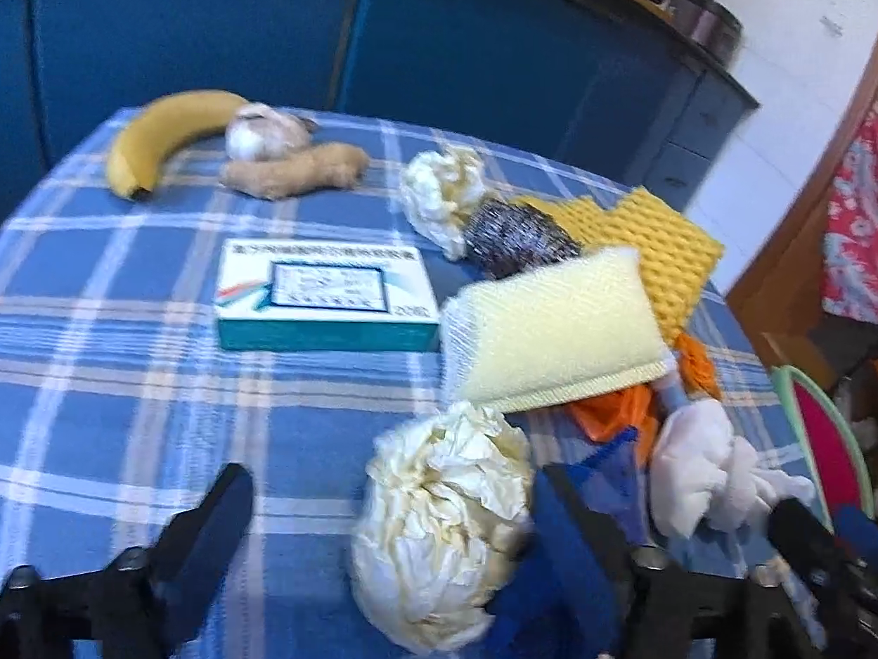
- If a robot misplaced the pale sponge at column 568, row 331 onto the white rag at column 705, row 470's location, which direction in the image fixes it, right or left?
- left
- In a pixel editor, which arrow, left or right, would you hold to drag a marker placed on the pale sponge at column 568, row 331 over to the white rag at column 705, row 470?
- right
